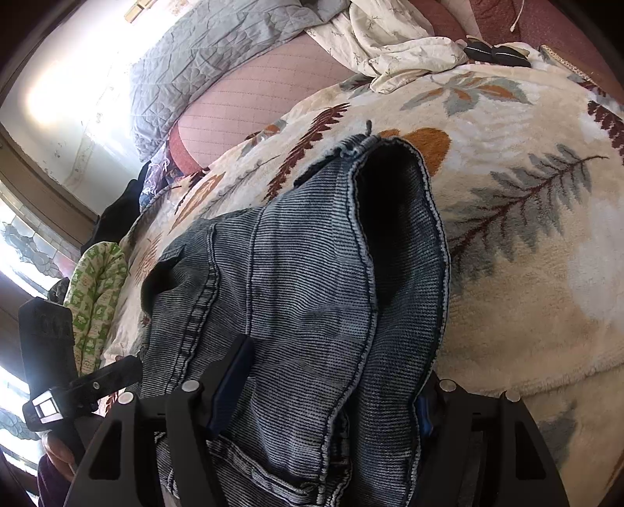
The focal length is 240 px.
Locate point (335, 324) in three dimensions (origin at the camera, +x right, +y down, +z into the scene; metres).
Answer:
(0.008, 0.020, 0.097)

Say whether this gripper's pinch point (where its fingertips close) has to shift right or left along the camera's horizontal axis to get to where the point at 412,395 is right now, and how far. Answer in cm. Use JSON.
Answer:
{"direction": "right", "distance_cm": 3.3}

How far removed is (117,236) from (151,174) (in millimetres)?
238

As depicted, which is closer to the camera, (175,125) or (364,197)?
(364,197)

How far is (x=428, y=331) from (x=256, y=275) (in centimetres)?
8.2

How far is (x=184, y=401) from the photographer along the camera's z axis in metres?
0.07

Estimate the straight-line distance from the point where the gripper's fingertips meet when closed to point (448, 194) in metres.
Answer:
0.13

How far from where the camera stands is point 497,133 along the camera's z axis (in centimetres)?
13.4

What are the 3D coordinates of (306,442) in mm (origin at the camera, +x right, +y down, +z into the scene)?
(-3, 59, 70)

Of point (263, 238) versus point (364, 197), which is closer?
point (364, 197)

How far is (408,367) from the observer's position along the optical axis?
0.250 ft

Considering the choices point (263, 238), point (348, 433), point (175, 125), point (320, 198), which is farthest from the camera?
point (175, 125)

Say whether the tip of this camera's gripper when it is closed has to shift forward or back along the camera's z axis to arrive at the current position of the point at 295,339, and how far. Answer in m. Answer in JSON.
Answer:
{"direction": "back", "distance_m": 0.026}

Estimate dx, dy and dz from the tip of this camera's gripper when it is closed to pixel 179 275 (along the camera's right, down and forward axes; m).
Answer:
(-0.092, -0.036, 0.013)

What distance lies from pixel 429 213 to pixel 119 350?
0.50 meters

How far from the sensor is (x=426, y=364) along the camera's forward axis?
74 mm

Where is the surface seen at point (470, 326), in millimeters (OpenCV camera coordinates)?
(75, 25, 96)

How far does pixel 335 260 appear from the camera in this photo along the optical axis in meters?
0.09

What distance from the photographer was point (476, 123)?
0.494ft

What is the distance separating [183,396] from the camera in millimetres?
68

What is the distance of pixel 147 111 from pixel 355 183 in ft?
2.23

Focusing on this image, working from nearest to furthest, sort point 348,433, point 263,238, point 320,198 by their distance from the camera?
point 348,433 < point 320,198 < point 263,238

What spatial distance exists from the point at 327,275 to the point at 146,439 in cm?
9.5

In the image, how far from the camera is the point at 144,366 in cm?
11.8

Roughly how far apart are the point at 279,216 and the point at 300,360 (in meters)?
0.07

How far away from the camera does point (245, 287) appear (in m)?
0.12

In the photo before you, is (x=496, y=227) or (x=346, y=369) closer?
(x=346, y=369)
